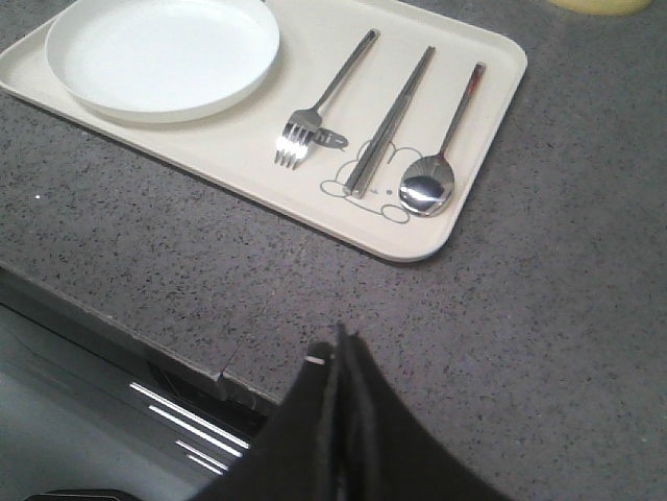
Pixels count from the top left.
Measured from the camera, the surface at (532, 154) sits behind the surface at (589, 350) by 3.6 inches.
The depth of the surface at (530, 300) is 12.7 inches.
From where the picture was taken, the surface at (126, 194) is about 14.0 inches away.
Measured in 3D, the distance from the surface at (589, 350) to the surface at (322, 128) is 9.4 inches.
